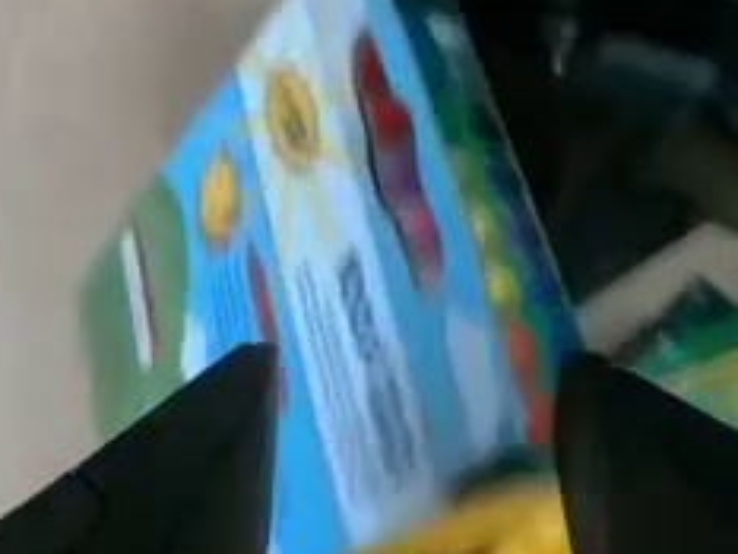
Prompt: quick q: point (343, 283) under 30 cm from the cam?
1) No 2) Yes
Response: 2

Prompt: Estimate the distance from the camera to point (346, 514).
1) 13 cm 2) 26 cm
Response: 1

Prompt: If I'm looking through this camera, how far away is point (375, 314)?
1) 27 cm 2) 12 cm
Response: 2

